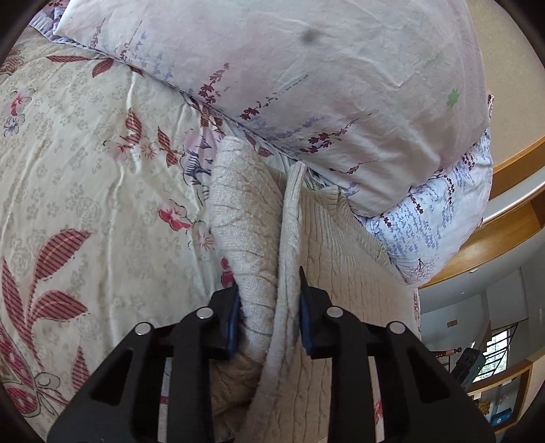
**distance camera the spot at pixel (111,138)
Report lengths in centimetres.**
8.7 centimetres

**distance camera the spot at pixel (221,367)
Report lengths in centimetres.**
7.6 centimetres

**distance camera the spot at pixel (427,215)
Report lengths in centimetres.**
30.7 centimetres

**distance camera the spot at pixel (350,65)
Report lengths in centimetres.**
10.3 centimetres

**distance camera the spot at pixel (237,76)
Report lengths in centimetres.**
11.5 centimetres

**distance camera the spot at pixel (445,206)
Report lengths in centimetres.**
30.1 centimetres

